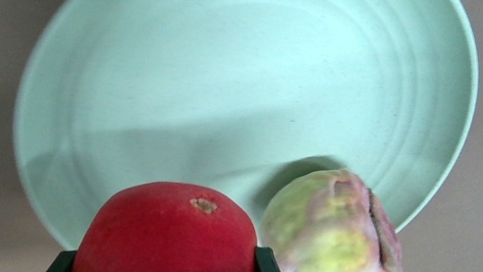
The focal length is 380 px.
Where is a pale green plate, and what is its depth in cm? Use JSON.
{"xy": [170, 66], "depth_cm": 18.4}
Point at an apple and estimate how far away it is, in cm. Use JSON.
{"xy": [166, 266], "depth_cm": 11.5}
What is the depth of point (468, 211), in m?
0.264
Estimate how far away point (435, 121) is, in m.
0.197
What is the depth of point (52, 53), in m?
0.161
